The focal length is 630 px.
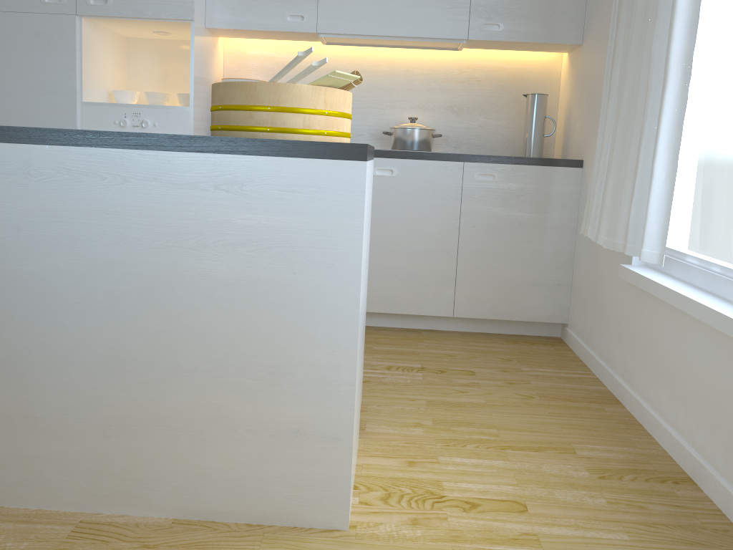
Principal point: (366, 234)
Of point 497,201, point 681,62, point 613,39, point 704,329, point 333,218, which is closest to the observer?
point 333,218

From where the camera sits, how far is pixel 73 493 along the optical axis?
5.20 ft

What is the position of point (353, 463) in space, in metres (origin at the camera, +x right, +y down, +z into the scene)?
(-0.03, 0.59, 1.64)

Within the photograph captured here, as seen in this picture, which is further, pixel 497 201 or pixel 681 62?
pixel 497 201

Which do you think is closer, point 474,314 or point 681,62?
point 681,62

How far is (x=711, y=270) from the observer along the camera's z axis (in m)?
2.04

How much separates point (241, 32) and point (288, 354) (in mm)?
2451

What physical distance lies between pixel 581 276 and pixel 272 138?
6.87 feet

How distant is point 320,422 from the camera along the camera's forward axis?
1537mm

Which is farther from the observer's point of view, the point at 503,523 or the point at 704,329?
the point at 704,329

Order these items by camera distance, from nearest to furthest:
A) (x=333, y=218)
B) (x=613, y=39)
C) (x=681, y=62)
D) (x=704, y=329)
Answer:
1. (x=333, y=218)
2. (x=704, y=329)
3. (x=681, y=62)
4. (x=613, y=39)

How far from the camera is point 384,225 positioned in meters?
3.28

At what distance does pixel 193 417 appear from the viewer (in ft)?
5.08

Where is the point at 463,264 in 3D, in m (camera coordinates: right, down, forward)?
(0.50, 0.15, 3.29)

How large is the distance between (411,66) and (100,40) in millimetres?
1742

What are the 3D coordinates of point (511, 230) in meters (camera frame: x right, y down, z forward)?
(0.75, -0.02, 3.26)

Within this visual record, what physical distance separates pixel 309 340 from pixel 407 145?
7.16 ft

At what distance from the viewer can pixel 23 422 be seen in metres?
1.57

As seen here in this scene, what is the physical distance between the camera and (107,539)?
1488 mm

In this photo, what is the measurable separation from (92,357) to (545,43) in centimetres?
275

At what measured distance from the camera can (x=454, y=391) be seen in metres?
2.54

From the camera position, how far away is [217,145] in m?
1.46

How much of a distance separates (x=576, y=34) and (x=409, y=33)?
87 cm
